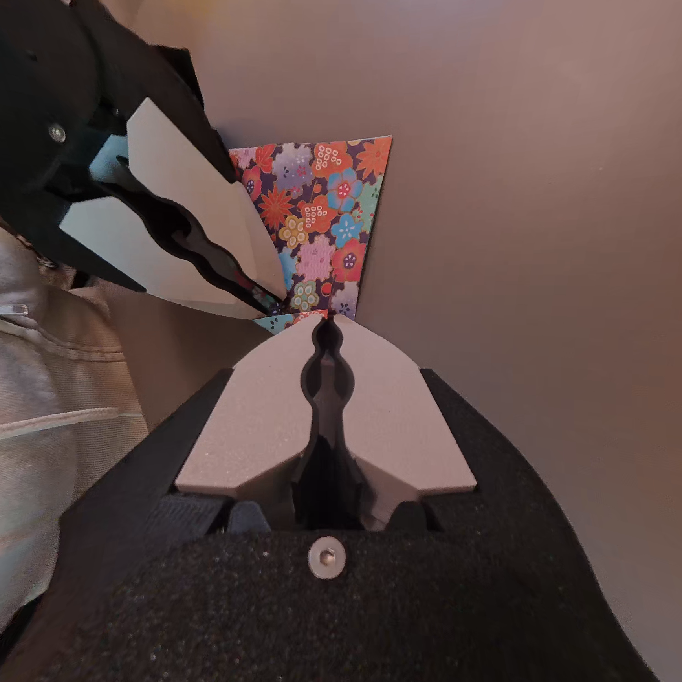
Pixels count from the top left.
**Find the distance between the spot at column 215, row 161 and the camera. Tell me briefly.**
Close to 0.129 meters.

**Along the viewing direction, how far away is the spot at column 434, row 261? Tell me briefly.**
It's 0.126 meters away.

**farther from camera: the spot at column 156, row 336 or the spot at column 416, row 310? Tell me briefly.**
The spot at column 156, row 336, by depth.

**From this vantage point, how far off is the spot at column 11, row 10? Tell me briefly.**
That's 0.101 meters.

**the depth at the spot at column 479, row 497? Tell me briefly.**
Roughly 0.064 meters.

